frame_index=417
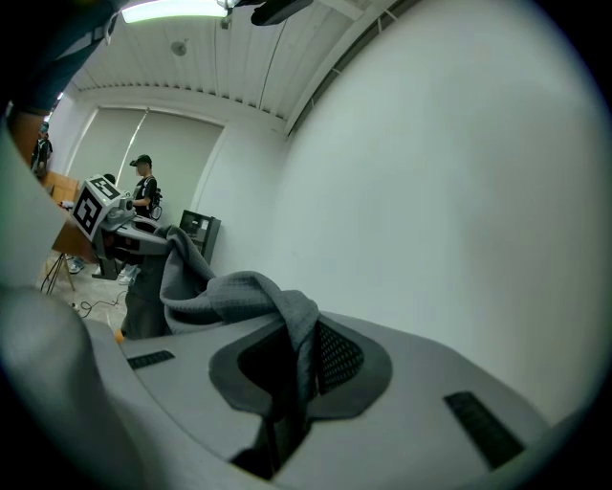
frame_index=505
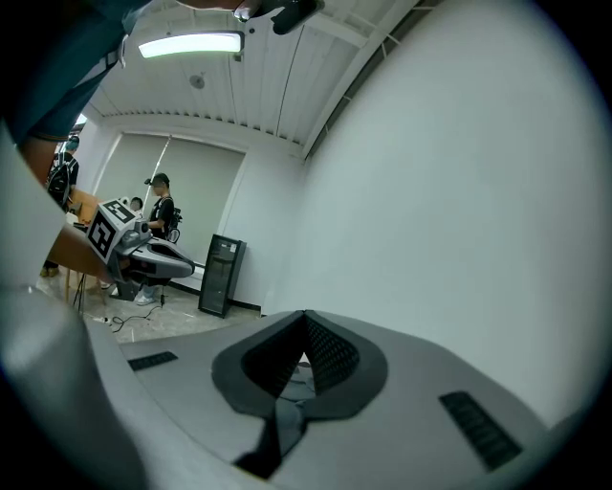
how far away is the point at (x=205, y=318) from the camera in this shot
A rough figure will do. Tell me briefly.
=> The depth of the point at (x=205, y=318) is 138 cm.
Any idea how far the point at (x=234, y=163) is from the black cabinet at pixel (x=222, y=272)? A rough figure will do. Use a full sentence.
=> Going straight from the point at (x=234, y=163) to the black cabinet at pixel (x=222, y=272) covers 179 cm.
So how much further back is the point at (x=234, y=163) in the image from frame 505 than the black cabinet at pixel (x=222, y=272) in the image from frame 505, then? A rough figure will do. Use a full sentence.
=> The range offset of the point at (x=234, y=163) in the image from frame 505 beyond the black cabinet at pixel (x=222, y=272) in the image from frame 505 is 48 cm.
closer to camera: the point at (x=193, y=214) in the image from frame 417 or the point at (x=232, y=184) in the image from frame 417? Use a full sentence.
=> Looking at the point at (x=193, y=214) in the image from frame 417 and the point at (x=232, y=184) in the image from frame 417, what sits nearer the lens is the point at (x=193, y=214) in the image from frame 417.
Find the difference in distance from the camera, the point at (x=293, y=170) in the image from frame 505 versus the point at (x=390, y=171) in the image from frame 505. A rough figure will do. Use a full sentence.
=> Subtracting the depth of the point at (x=390, y=171) in the image from frame 505 from that of the point at (x=293, y=170) in the image from frame 505 gives 170 cm.
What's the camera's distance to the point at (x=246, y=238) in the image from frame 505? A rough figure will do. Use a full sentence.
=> The point at (x=246, y=238) in the image from frame 505 sits 204 cm from the camera.
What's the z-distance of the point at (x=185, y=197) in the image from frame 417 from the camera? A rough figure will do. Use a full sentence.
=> The distance from the camera to the point at (x=185, y=197) in the image from frame 417 is 168 cm.
